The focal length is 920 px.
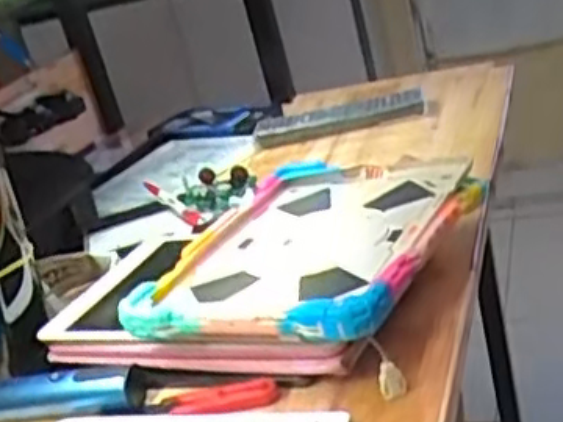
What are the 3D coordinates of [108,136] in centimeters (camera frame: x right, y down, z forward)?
(-22.4, -9.6, 120.2)

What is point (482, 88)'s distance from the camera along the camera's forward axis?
1.073m

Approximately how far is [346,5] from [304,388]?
4.082 feet

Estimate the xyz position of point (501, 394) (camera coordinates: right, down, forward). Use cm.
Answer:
(31.0, 25.9, 127.8)

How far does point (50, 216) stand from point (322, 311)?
0.403 meters

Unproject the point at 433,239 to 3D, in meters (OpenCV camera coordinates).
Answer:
(0.099, 0.019, 0.592)

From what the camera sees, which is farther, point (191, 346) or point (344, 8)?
point (344, 8)

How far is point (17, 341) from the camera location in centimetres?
69.1

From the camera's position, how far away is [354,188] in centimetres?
71.8

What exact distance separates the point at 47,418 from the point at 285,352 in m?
0.173

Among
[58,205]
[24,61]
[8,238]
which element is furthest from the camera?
[24,61]

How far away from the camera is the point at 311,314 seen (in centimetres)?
52.9

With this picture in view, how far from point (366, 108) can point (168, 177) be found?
0.226 m

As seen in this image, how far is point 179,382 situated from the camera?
621 mm

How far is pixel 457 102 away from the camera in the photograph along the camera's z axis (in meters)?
1.081

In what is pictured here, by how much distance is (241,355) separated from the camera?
1.949 ft

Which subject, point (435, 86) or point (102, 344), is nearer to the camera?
point (102, 344)

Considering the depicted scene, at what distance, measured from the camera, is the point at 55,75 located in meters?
1.092

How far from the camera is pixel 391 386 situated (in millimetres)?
541

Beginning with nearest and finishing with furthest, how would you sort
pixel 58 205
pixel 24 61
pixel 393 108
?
1. pixel 58 205
2. pixel 393 108
3. pixel 24 61

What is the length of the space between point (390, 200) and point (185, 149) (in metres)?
0.420

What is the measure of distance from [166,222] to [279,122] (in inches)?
8.32

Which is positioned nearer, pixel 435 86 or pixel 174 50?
pixel 435 86
